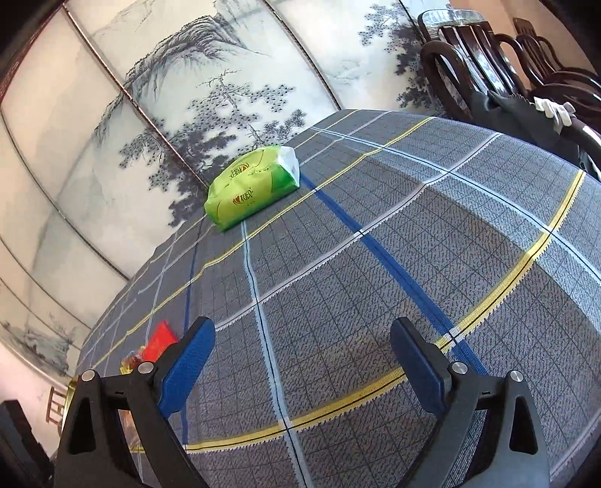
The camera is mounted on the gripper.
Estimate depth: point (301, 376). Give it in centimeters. 12.7 centimetres.
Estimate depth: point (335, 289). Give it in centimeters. 15.8 centimetres.
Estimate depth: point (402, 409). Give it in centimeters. 8.5 centimetres.
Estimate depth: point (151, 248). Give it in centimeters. 68.5 centimetres.
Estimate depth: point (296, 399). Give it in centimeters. 11.7 centimetres.
